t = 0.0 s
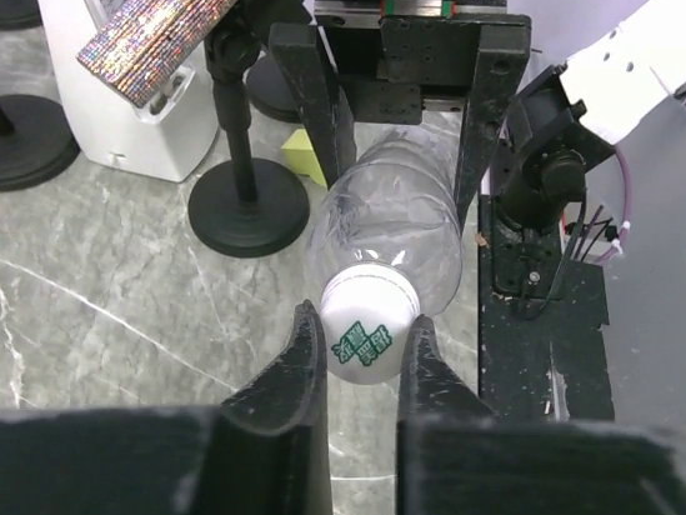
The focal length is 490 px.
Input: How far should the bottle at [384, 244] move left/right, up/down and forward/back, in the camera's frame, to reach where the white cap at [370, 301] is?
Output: 0.3 cm to the left / 1.7 cm down / 2.7 cm back
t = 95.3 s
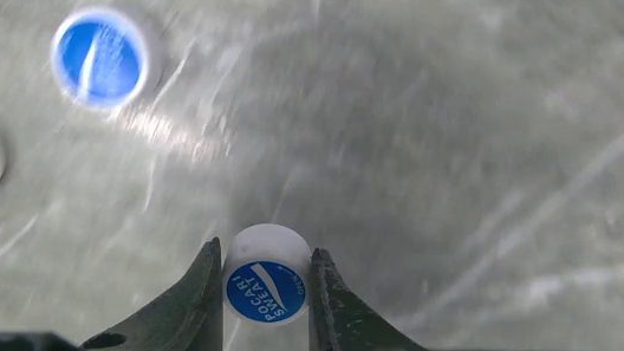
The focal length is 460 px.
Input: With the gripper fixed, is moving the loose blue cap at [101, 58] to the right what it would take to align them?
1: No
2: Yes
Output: 2: Yes
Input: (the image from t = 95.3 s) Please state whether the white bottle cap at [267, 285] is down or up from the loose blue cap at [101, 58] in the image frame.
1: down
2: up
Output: 1: down
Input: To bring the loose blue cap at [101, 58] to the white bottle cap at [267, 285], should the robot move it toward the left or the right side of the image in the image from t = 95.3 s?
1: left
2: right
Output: 2: right
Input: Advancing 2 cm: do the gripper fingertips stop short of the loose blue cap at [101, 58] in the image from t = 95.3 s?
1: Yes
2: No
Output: 1: Yes
